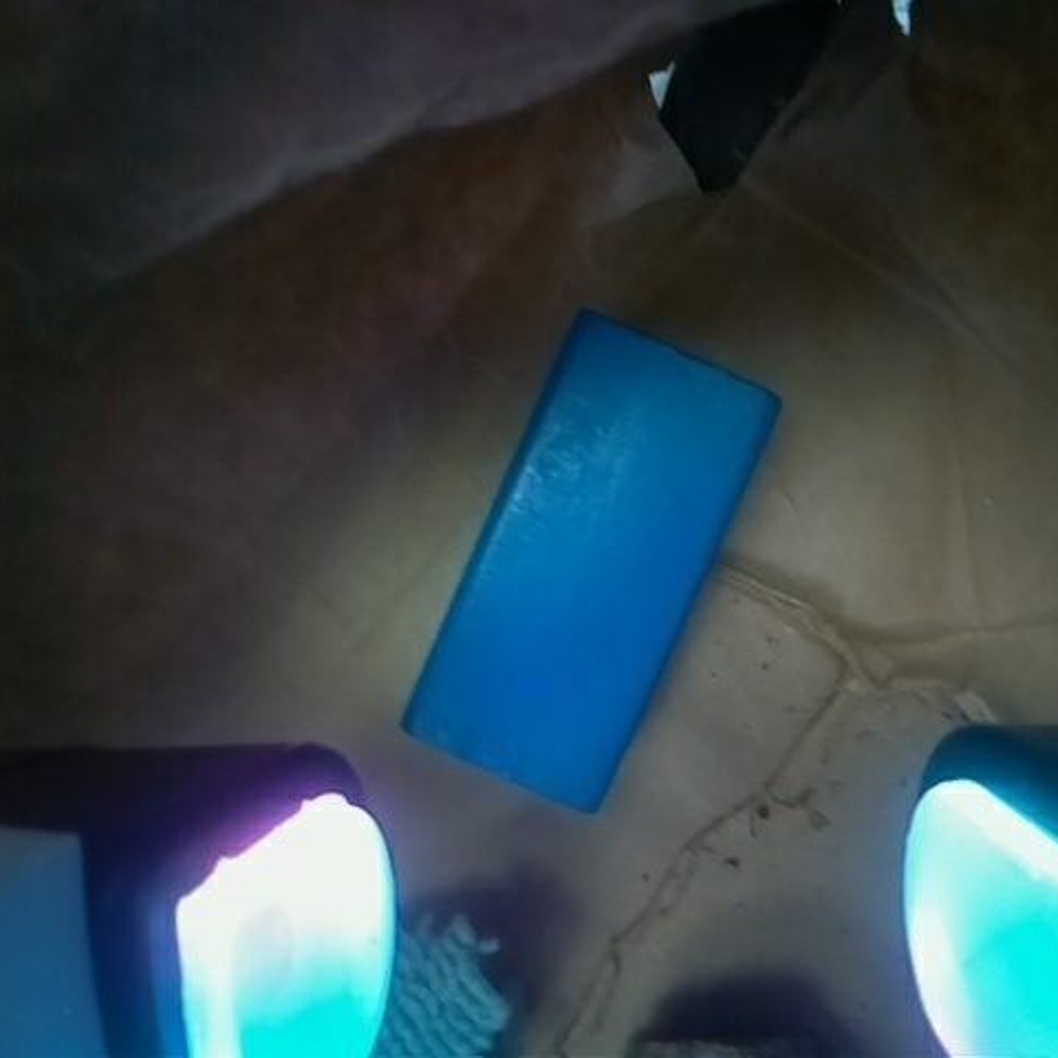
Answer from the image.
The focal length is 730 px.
Work out how long the flat bright blue rectangular block at [594, 556] is. Tell me briefly.
6.1 cm.
What does the flat bright blue rectangular block at [594, 556] measure across? Answer in a sentence.
I'd put it at 2.9 cm.
Need depth of the pale teal knitted cloth at [446, 988] from the camera. Tell me briefly.
Around 10.4 cm.
